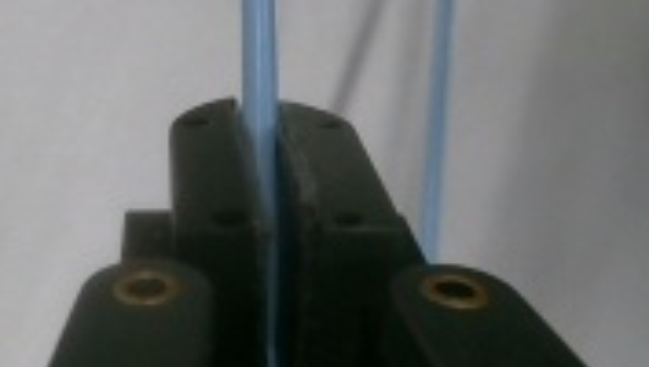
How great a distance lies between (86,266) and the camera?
22.7 centimetres

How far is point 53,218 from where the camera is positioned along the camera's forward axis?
229mm

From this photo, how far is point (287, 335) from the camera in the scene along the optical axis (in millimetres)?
95

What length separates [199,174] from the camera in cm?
10.0

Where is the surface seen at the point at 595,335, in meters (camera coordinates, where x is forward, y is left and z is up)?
(0.264, -0.085, -0.049)

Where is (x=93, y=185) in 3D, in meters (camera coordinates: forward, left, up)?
(0.237, 0.071, 0.000)

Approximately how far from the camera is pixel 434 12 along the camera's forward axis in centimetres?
29.7

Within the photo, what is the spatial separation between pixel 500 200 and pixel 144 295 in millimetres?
208

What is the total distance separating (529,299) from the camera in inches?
10.37

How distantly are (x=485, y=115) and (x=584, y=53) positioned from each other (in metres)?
0.051

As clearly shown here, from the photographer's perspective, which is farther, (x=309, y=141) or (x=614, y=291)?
(x=614, y=291)

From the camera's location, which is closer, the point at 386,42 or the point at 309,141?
the point at 309,141

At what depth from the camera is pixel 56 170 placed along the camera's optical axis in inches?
9.27

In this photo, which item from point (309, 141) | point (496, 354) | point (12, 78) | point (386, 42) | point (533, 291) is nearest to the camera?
point (496, 354)

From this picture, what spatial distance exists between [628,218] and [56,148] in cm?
19.1

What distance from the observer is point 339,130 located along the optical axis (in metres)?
0.115

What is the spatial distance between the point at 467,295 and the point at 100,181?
6.92 inches
